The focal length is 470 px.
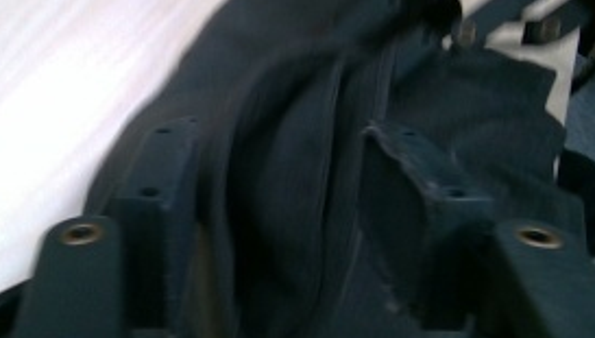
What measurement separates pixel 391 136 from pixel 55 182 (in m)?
0.206

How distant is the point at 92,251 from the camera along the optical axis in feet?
0.211

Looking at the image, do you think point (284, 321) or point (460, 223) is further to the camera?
point (284, 321)

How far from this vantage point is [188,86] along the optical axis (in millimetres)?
285

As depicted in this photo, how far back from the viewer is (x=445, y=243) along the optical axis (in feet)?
0.256

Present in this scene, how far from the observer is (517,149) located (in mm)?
302

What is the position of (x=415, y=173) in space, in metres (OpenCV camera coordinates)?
(0.020, 0.001, 0.085)

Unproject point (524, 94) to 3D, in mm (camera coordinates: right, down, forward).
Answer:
(149, -50, 329)

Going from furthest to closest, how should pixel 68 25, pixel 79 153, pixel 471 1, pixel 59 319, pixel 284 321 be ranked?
pixel 471 1 > pixel 68 25 > pixel 79 153 > pixel 284 321 > pixel 59 319

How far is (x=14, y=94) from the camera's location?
0.255 m

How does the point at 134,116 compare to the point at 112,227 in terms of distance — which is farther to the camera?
the point at 134,116

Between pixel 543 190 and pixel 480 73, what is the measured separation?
0.089 metres

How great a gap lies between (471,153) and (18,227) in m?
0.256

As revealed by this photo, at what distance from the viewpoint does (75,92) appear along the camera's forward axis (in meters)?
0.268

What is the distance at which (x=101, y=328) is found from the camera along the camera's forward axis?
0.172ft

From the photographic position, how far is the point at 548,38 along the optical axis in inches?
6.85

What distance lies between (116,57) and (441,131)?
208mm

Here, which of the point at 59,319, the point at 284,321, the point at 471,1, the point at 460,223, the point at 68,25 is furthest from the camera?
the point at 471,1

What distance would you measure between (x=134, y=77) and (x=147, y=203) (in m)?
0.235

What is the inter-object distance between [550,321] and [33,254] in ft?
0.758

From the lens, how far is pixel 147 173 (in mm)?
80

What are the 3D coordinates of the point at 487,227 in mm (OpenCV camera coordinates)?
(29, 9, 77)

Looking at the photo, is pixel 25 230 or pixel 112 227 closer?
pixel 112 227
